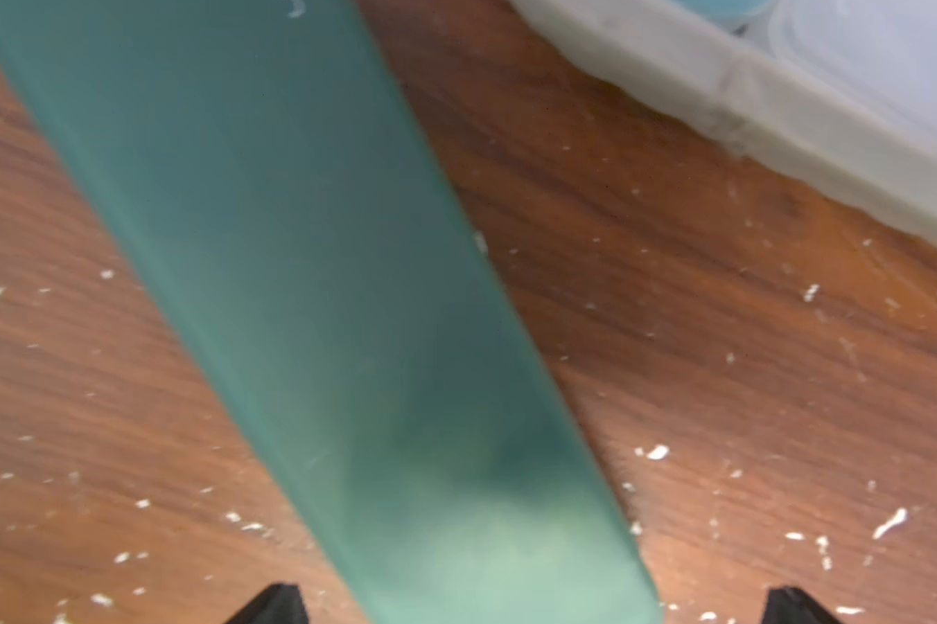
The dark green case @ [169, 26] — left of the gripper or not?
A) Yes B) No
A)

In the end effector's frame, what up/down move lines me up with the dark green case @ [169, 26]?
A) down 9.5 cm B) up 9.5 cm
B)

